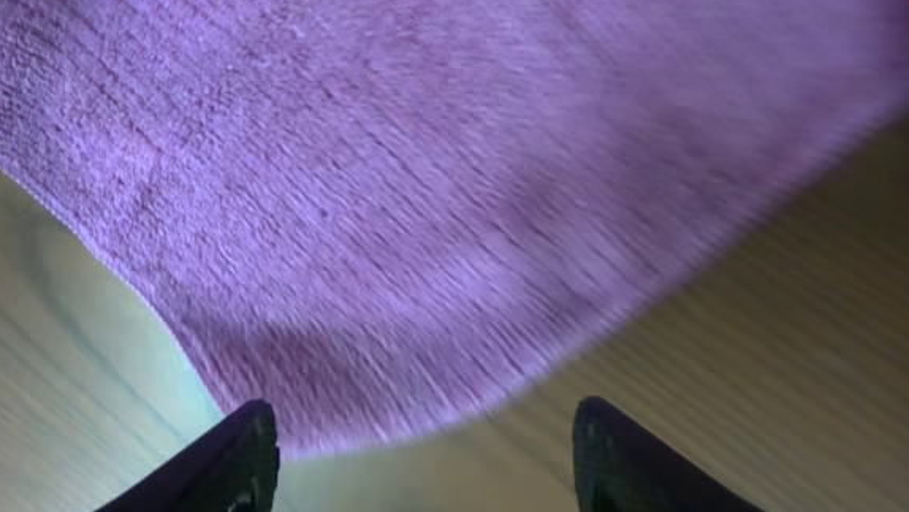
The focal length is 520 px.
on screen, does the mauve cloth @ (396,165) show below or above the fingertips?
above
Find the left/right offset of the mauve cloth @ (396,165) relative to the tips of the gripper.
0.007m left
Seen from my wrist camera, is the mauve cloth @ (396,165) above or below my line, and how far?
0.027m up
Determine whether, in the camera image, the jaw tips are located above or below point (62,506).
above
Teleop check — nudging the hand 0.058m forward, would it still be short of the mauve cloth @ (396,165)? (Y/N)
Y
